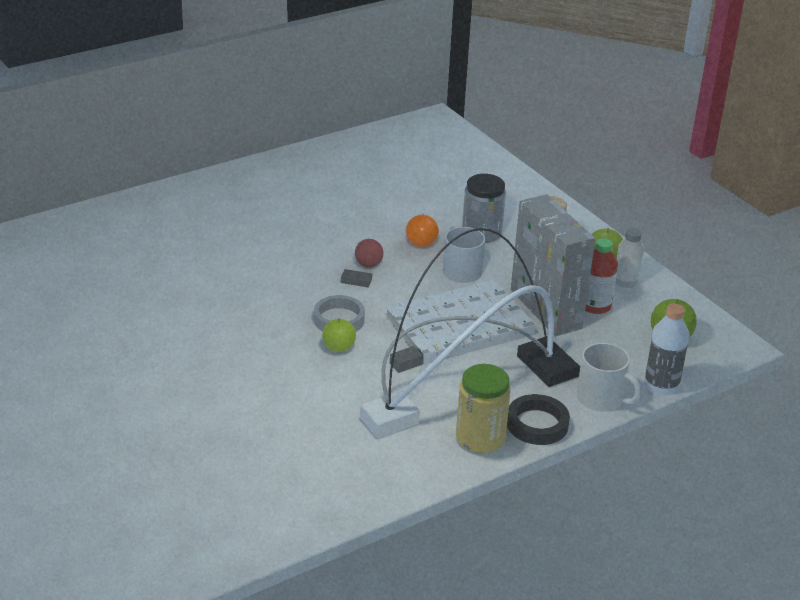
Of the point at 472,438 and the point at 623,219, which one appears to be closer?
the point at 472,438

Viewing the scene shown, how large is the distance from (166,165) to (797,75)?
77.45 inches

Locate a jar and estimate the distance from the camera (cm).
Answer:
[483,408], 234.3 cm

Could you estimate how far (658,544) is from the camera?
3226 millimetres

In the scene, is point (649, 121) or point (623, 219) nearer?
point (623, 219)

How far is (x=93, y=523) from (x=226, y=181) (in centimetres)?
104.5

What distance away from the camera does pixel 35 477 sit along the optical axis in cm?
231.6

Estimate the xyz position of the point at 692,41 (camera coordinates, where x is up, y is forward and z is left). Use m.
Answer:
(0.941, 5.245, -1.065)

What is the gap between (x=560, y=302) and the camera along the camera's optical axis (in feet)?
8.642

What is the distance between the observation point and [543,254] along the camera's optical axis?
2.644 m

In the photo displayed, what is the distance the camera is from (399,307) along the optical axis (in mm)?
2695

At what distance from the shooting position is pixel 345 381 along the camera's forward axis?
254.7 centimetres

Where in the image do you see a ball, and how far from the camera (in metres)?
(369, 253), 2.803 metres

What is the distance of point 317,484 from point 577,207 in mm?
1016

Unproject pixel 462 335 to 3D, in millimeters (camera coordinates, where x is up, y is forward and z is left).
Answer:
(-59, 2398, -104)

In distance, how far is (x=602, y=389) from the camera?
247.9 centimetres

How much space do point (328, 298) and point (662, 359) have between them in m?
0.634

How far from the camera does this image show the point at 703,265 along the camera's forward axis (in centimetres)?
415.2

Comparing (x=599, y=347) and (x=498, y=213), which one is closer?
(x=599, y=347)
